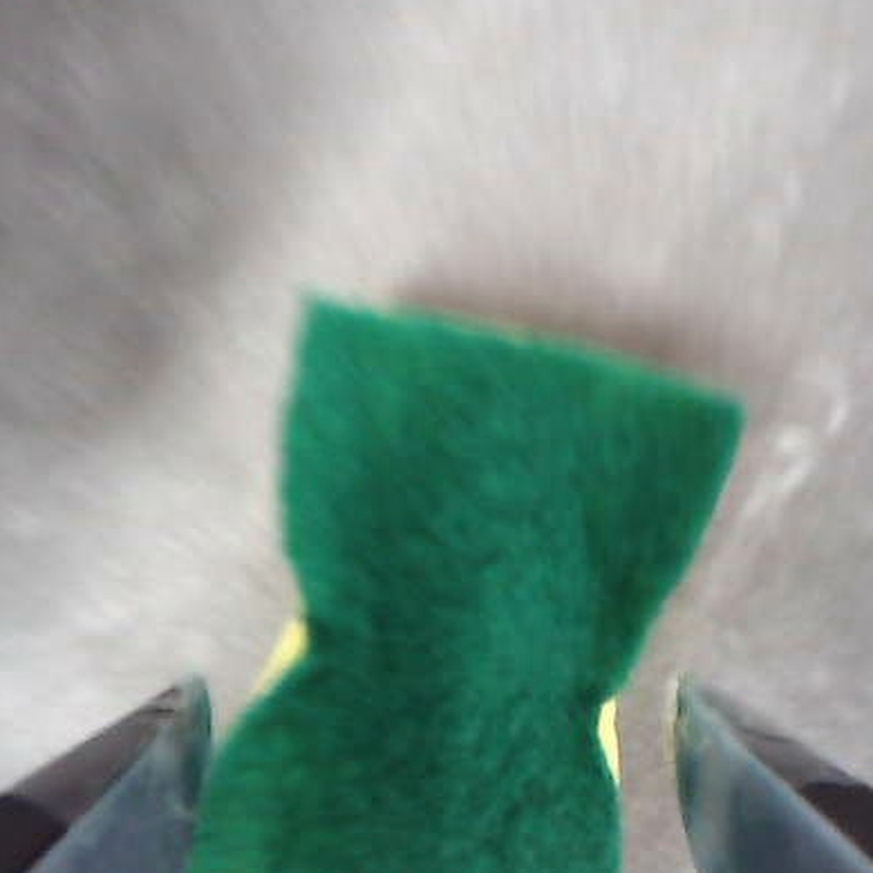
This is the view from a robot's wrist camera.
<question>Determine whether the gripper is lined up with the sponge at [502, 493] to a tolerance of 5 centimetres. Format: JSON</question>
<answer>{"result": true}</answer>
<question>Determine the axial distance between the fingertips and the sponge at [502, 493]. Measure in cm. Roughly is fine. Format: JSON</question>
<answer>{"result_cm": 2}</answer>
